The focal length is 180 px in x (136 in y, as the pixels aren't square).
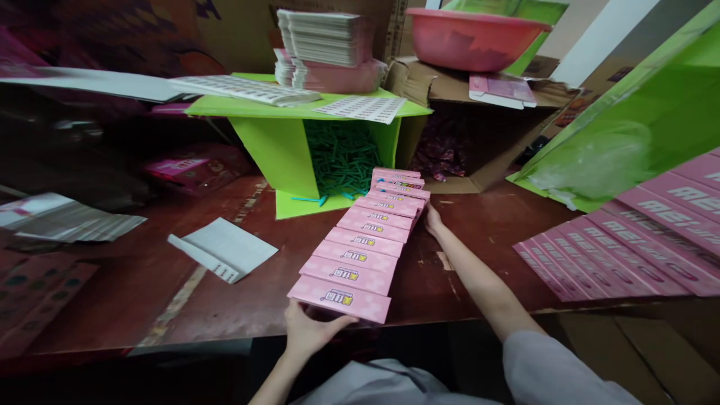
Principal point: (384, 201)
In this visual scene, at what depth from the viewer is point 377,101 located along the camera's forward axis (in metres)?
0.436

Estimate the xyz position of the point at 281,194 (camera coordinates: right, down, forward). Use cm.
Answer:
(-35.0, -3.0, 60.7)

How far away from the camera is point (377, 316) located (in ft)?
0.721

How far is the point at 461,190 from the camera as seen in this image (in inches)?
27.89

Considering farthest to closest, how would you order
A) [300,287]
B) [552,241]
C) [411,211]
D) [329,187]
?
[329,187] > [552,241] > [411,211] > [300,287]

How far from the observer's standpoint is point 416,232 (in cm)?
52.8

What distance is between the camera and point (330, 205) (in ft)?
1.917

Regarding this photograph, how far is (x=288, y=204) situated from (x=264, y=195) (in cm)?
11.7

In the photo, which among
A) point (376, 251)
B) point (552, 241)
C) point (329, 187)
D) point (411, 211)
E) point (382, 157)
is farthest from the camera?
point (382, 157)

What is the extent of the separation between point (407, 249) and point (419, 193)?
0.212 metres

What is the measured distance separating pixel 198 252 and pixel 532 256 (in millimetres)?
849

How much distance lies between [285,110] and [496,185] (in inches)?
32.65

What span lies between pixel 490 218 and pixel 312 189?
1.990 feet

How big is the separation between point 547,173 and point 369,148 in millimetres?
777

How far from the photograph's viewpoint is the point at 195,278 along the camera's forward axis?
401 mm

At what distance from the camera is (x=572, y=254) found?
40.3 cm

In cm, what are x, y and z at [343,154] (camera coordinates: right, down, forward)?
(-16.4, -25.1, 71.6)

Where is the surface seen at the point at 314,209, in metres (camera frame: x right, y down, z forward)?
(-0.222, 0.033, 0.571)

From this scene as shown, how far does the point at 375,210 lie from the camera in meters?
0.362

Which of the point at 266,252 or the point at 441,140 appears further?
the point at 441,140

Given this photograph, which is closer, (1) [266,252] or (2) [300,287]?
(2) [300,287]

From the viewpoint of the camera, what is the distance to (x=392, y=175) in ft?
1.535

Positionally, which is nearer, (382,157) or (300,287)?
(300,287)
